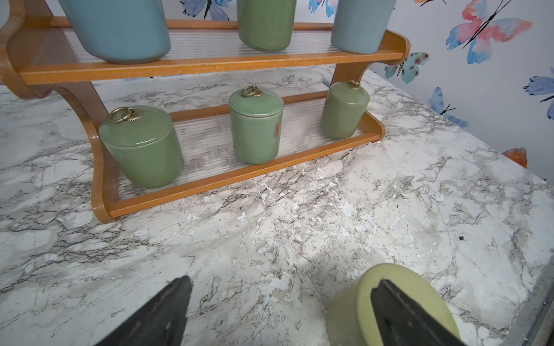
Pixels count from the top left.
1. If arms enter from the left and right edges of the photo and the nearer arm always does the grasp, should the left arm take the yellow-green canister at pixel column 137, row 132?
Yes
2. If the yellow-green canister at pixel column 137, row 132 slid sideways at a constant speed, which way, left or right, would get it out of the photo later?
Right
3. To correct an aim that landed on the green canister at pixel column 347, row 101 when the blue canister at pixel column 120, row 29 was the target, which way in the image should it move, right or left?
Left
4. Which way would a fan aimed from the green canister at pixel column 347, row 101 at the blue canister at pixel column 120, row 29 push the air, right or left as seen by the camera?
Left
